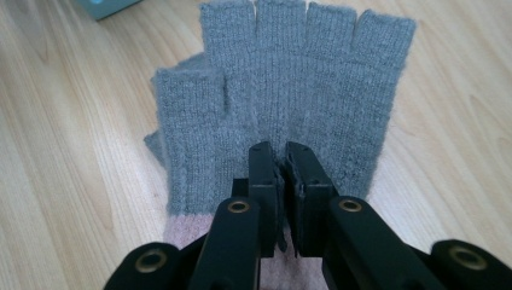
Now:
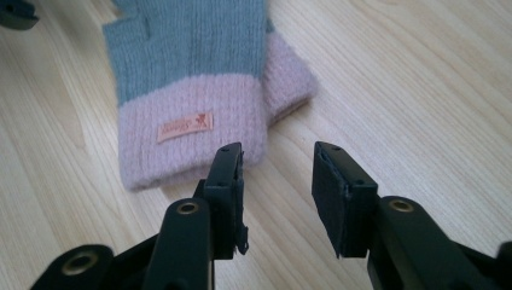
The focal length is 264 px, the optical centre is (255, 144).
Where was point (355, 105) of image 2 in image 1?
hidden
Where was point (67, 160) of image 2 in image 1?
[94, 239]
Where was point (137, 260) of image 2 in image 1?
on the gripper
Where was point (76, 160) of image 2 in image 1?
[103, 240]
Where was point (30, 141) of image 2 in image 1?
[60, 214]
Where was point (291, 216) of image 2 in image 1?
out of view
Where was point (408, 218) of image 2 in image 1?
on the gripper
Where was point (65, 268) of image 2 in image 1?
on the gripper
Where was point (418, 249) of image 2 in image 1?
on the gripper
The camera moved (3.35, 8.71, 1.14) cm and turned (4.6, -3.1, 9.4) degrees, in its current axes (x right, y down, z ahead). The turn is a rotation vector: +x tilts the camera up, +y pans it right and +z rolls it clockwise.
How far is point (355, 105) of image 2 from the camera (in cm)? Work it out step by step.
Same point in image 1: hidden, so can't triangulate
Depth by eye ≈ 16.8 cm
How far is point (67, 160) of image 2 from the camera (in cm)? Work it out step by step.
Same point in image 1: (94, 239)
Lens distortion: small
With the camera's turn undone = (94, 239) rotated by (-4.6, 3.1, -9.4) degrees = (127, 285)
Parallax in y = 285 − 160 = 125 px
Pixels from centre = 285 − 144 = 141 px
Depth = (focal length × move down − pixels from centre × move ahead) / parallax = (264 × 8.71 − 141 × 1.14) / 125 = (2299.44 − 160.74) / 125 = 2138.7 / 125 = 17.1 cm
